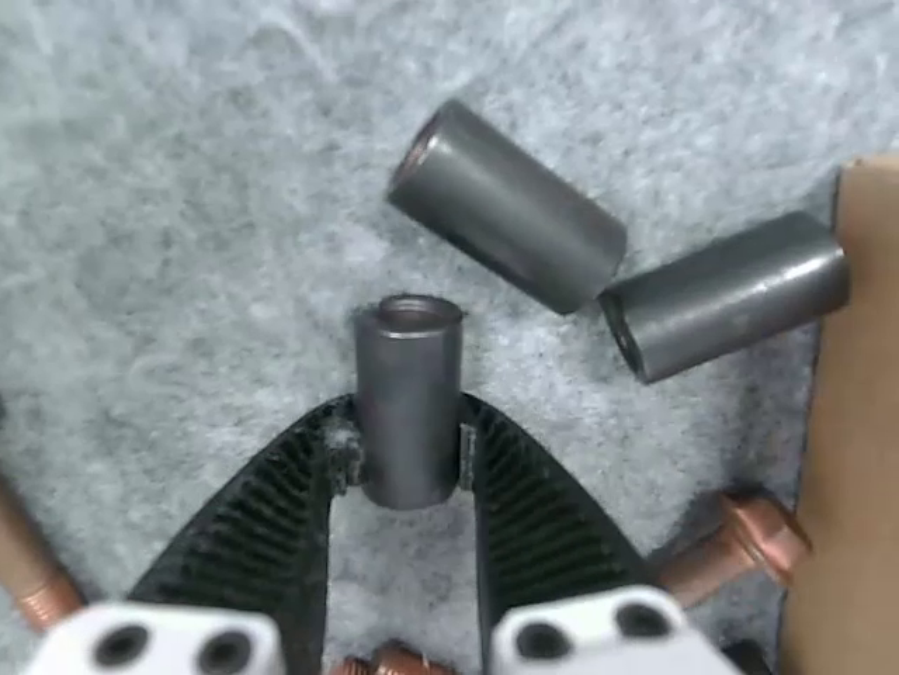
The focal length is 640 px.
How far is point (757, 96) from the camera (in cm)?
11.8
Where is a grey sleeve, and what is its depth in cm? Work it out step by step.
Location: (408, 402)
Edge pixels: (408, 294), (408, 509)
Size in pixels = 509 - 294 = 215 px
Real size: about 4.1 cm
Distance from the camera = focal length * real size / size in pixels = 640 * 4.1 / 215 = 12.2 cm
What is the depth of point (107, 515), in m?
0.14
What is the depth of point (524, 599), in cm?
8.5
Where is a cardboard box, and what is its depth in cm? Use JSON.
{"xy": [856, 421], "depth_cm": 13.0}
